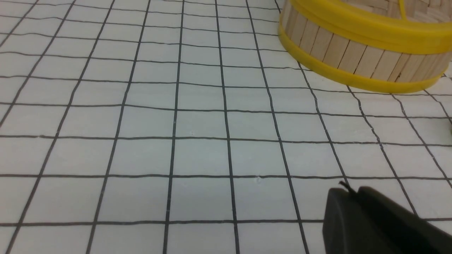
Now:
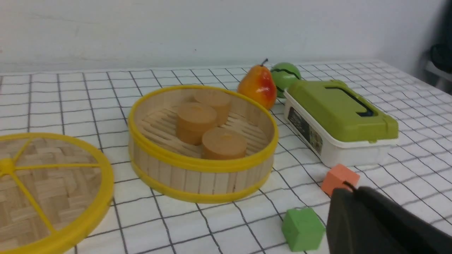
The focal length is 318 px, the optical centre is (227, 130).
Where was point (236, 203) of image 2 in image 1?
[395, 96]
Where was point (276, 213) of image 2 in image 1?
[445, 116]
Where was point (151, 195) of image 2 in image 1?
[298, 68]
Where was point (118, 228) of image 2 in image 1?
[264, 87]
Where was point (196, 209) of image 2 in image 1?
[347, 91]
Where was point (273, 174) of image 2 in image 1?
[443, 79]
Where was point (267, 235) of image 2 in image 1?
[431, 133]
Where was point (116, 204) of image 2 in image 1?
[263, 67]
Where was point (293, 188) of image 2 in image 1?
out of view
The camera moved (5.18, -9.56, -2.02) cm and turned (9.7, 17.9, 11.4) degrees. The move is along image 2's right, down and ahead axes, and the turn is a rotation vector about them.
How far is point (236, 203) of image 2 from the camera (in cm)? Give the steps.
Match in image 1: (395, 96)
Lens distortion: small
Corrected for the turn = (395, 96) rotated by (-9.7, -17.9, -11.4) degrees = (279, 131)
Parallax in y = 131 - 203 = -72 px
Pixels from centre = 131 - 130 = 1 px
Depth = (focal length * move down - pixels from centre * move ahead) / parallax = (318 * (-9.56) - 1 * (-2.02)) / (-72) = (-3040.08 - (-2.02)) / (-72) = -3038.06 / (-72) = 42.2 cm
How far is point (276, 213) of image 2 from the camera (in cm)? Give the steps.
Match in image 1: (445, 116)
Lens distortion: small
Corrected for the turn = (445, 116) rotated by (-9.7, -17.9, -11.4) degrees = (321, 140)
Parallax in y = 140 - 213 = -73 px
Pixels from centre = 140 - 130 = 10 px
Depth = (focal length * move down - pixels from centre * move ahead) / parallax = (318 * (-9.56) - 10 * (-2.02)) / (-73) = (-3040.08 - (-20.2)) / (-73) = -3019.88 / (-73) = 41.4 cm
